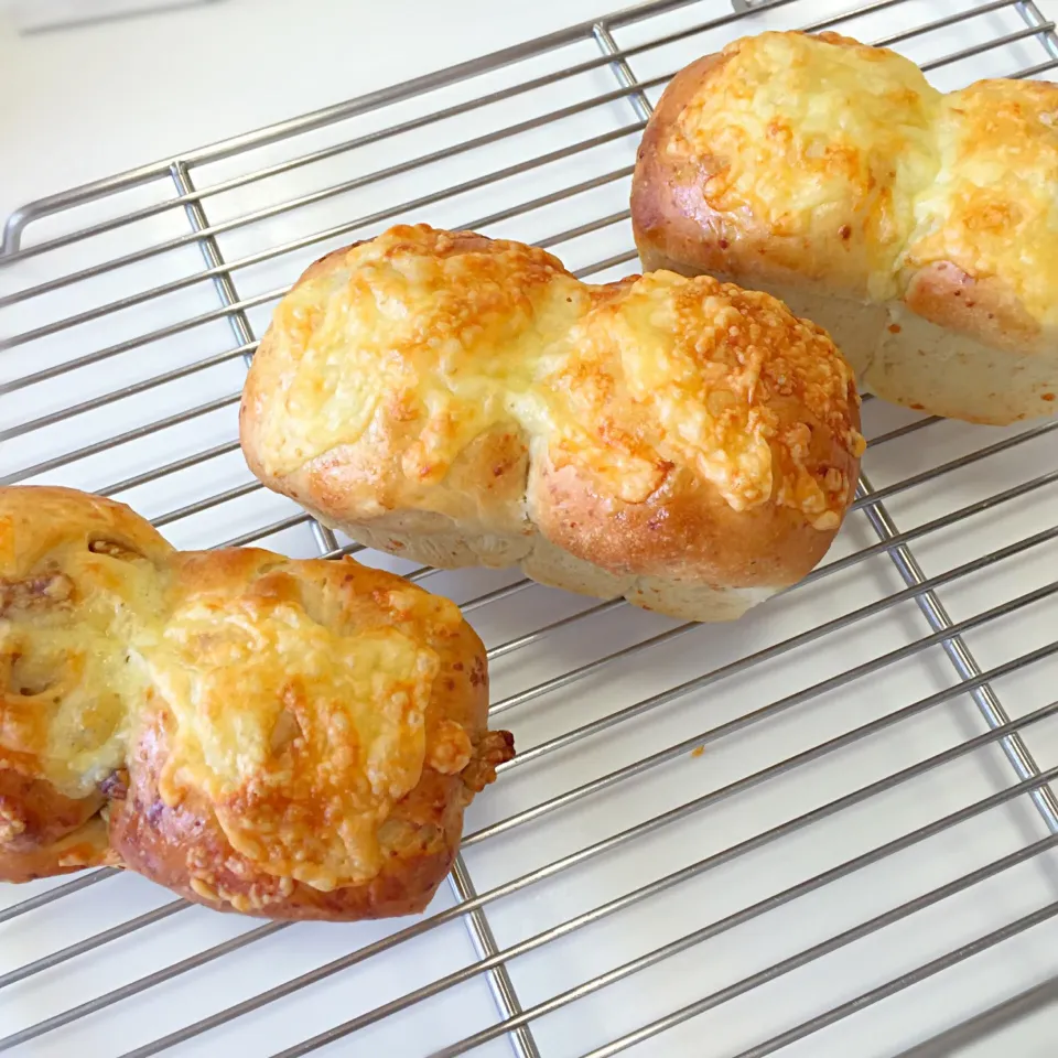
Could you estimate how far the bread loaf at x=558, y=419 is from the camera, in mm? Answer: The z-distance from the camera to the bread loaf at x=558, y=419 is 365 mm.
What is the depth value of the spot at x=75, y=905, in mm? Answer: Looking through the camera, the spot at x=75, y=905 is about 391 mm away.
I'm wondering how far the bread loaf at x=558, y=419 is from the spot at x=76, y=576. [mm] Answer: Between the spot at x=76, y=576 and the bread loaf at x=558, y=419, the distance is 112 mm.
need distance the spot at x=742, y=241 to the spot at x=75, y=905
[mm] Answer: The 3D distance between the spot at x=742, y=241 and the spot at x=75, y=905 comes to 230 mm.
If I'm looking through this camera, how far away is the spot at x=76, y=576, in mm? Answer: Measured from the camera, the spot at x=76, y=576 is 348 mm away.
Say the depth of the spot at x=478, y=420. [mm] Answer: By my estimate, the spot at x=478, y=420 is 363 mm from the camera.
